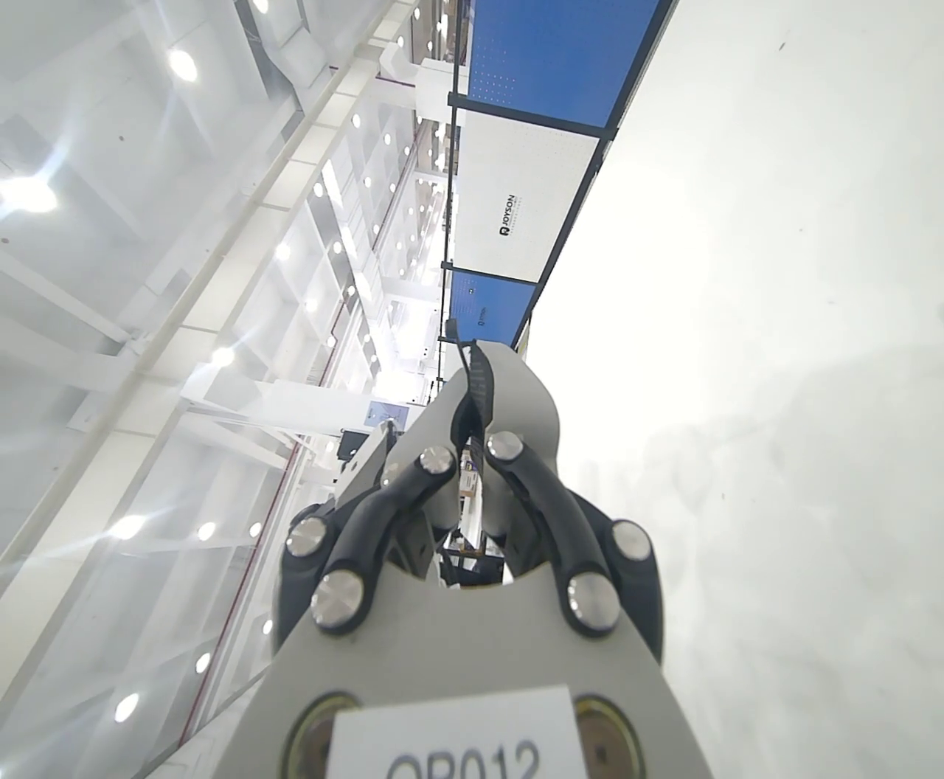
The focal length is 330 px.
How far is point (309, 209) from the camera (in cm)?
482.4
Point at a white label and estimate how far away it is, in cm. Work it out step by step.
Position in the image: (503, 734)
Endpoints: (333, 732), (577, 732)
Span in the image = 577 − 333 = 244 px
Real span ≈ 3.4 cm
Depth = focal length × real span ÷ span in the image = 330 × 3.4 ÷ 244 = 4.6 cm
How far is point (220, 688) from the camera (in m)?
4.051
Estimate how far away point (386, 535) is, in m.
0.072
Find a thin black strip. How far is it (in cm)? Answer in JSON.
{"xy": [460, 101], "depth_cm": 208.9}
